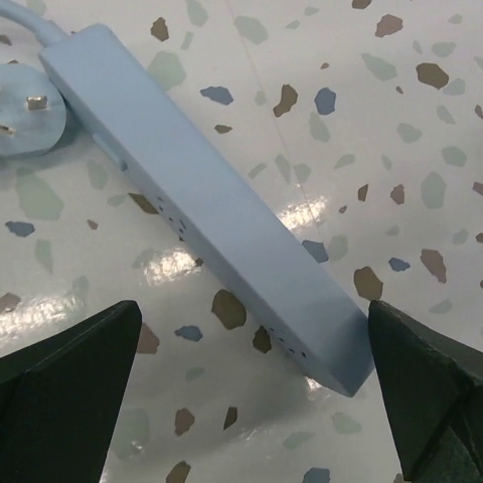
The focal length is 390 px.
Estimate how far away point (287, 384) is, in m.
0.182
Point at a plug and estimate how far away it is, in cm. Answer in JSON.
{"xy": [9, 108], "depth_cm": 15.3}
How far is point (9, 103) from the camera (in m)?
0.153
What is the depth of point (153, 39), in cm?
19.1
